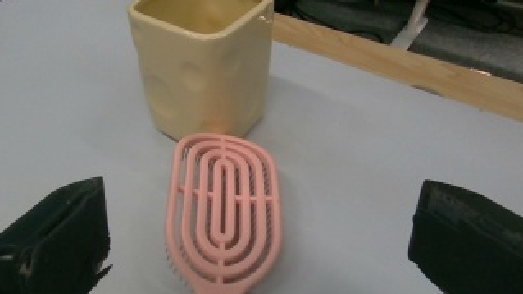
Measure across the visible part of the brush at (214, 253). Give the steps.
Real span ≈ 6.3 cm
Opposite edges: (169, 253), (277, 253)
Span in pixels = 277 - 169 = 108 px
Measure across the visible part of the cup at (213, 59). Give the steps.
Real span ≈ 9.8 cm
Opposite edges: (138, 59), (269, 59)
Span in pixels = 269 - 138 = 131 px
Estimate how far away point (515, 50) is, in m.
1.462
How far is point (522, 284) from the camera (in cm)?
6.2
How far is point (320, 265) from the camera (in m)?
0.237
